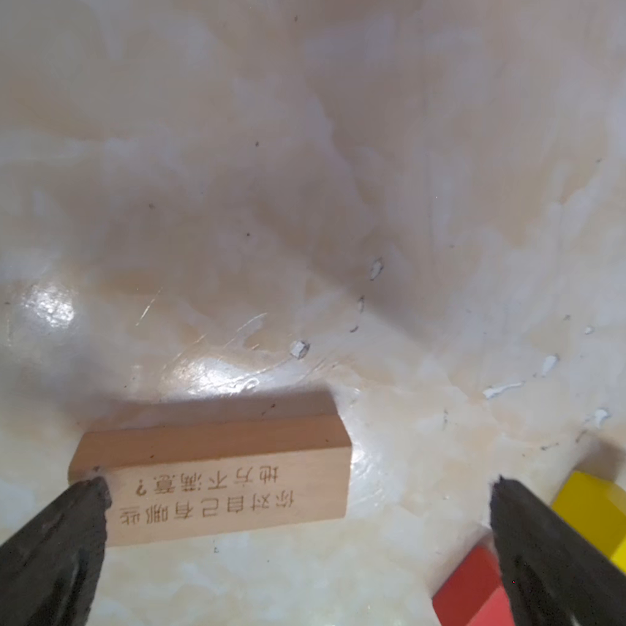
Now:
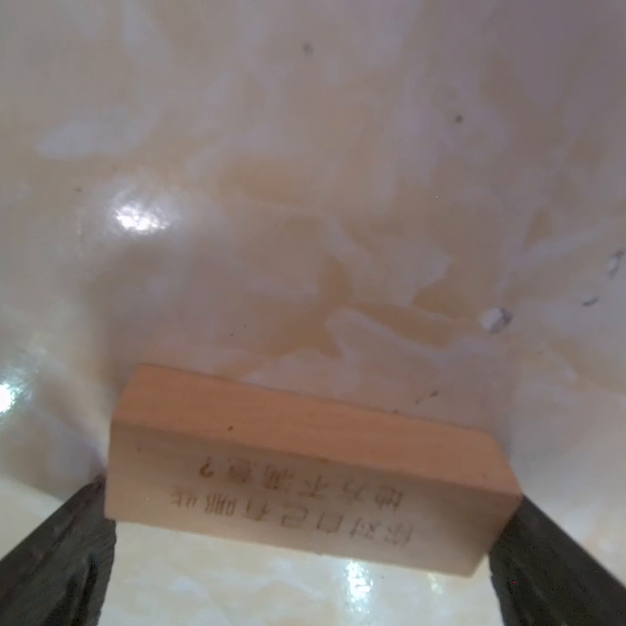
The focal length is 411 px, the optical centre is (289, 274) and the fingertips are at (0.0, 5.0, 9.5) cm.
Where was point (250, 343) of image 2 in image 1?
[146, 396]
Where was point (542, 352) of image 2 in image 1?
[334, 366]
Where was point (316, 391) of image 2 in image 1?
[193, 419]
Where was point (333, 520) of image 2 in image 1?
[237, 501]
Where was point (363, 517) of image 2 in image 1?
[256, 493]
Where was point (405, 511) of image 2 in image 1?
[282, 480]
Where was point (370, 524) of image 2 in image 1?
[263, 496]
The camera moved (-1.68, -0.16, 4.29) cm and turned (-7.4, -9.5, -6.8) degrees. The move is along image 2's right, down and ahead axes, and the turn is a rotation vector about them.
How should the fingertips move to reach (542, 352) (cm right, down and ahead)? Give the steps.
Same point in image 1: (334, 366)
Lens distortion: small
Without the rotation = (334, 366) rotated by (7.4, 9.5, 6.8) degrees = (395, 322)
Disparity in x = 395 - 542 = -147 px
Pixels from centre = 395 - 289 = 106 px
Depth = (focal length · move right - pixels from centre · move ahead) / disparity = (411 · (-1.68) - 106 · 4.29) / (-147) = (-690.48 - 454.74) / (-147) = -1145.22 / (-147) = 7.8 cm
Right of the camera = (x - centre x) · depth / focal length = (542 - 289) · 7.8 / 411 = 4.8 cm
Down from the camera = (y - centre y) · depth / focal length = (352 - 274) · 7.8 / 411 = 1.5 cm
Offset = (right, down, depth) - fingertips = (4.8, 1.5, 7.8) - (0.0, 5.0, 9.5) = (4.8, -3.5, -1.7) cm
Is that point where the fingertips would close? no
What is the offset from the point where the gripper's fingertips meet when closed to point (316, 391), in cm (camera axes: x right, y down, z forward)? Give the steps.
Same point in image 1: (193, 419)
Lens distortion: small
Without the rotation = (193, 419) rotated by (7.4, 9.5, 6.8) degrees = (252, 351)
Disparity in x = 252 - 316 = -64 px
Pixels from centre = 252 - 289 = -37 px
Depth = (focal length · move right - pixels from centre · move ahead) / disparity = (411 · (-1.68) - (-37) · 4.29) / (-64) = (-690.48 - (-158.73)) / (-64) = -531.75 / (-64) = 8.3 cm
Right of the camera ≈ 0.6 cm
Down from the camera ≈ 2.2 cm
Offset = (right, down, depth) - fingertips = (0.6, 2.2, 8.3) - (0.0, 5.0, 9.5) = (0.6, -2.8, -1.2) cm
Is that point where the fingertips would close? no
